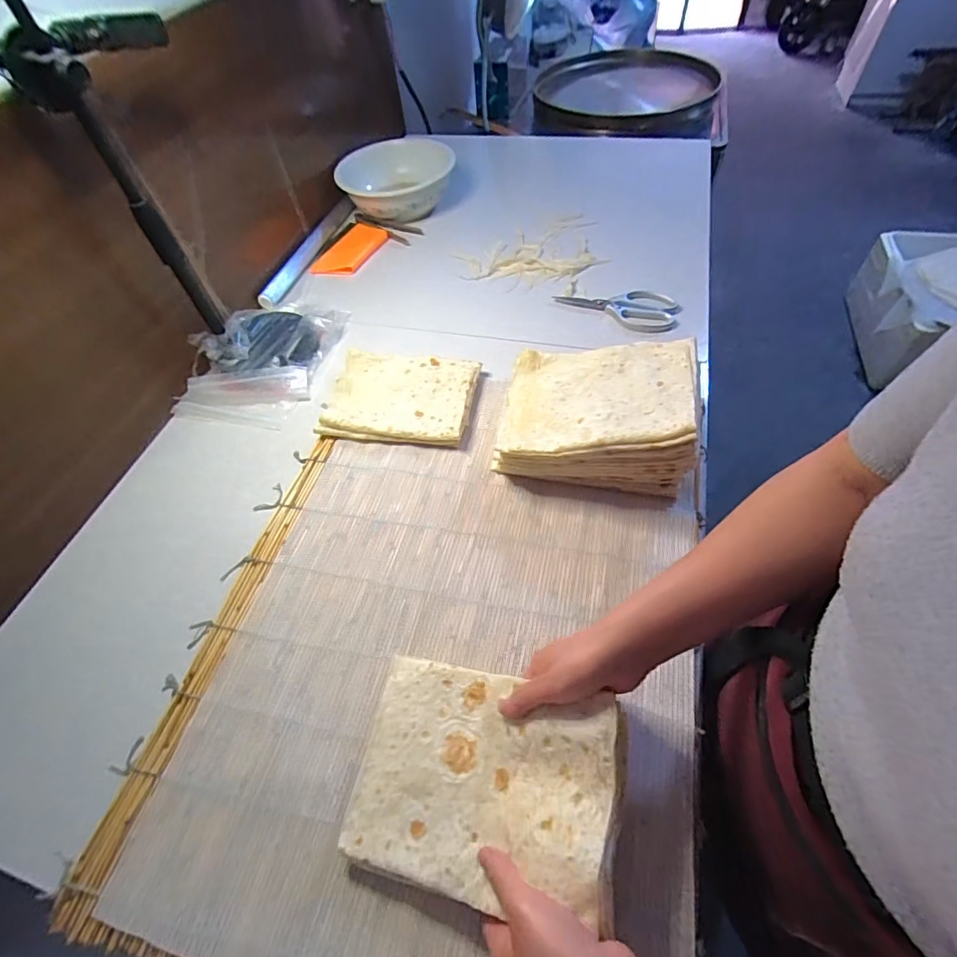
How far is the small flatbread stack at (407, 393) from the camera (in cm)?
71.0
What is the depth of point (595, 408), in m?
0.539
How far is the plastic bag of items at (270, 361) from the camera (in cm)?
78.4
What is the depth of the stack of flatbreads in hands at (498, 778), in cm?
40.2
